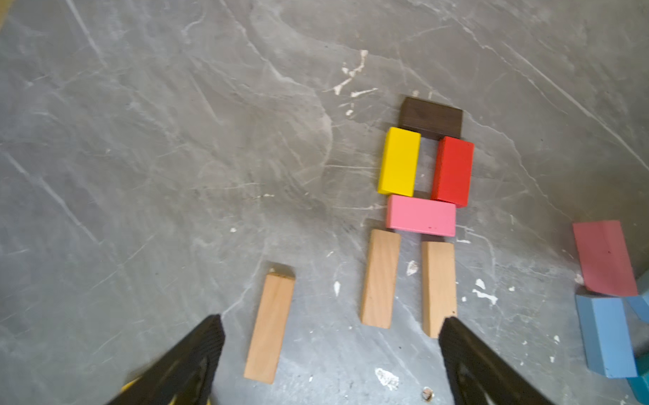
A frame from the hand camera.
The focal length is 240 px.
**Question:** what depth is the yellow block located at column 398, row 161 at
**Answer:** 22.3 centimeters

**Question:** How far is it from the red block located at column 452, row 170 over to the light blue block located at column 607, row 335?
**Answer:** 18.6 centimeters

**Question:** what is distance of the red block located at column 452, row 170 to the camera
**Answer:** 22.5 centimeters

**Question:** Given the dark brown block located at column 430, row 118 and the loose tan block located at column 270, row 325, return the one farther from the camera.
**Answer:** the dark brown block

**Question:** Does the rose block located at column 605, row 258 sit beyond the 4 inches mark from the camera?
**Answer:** yes

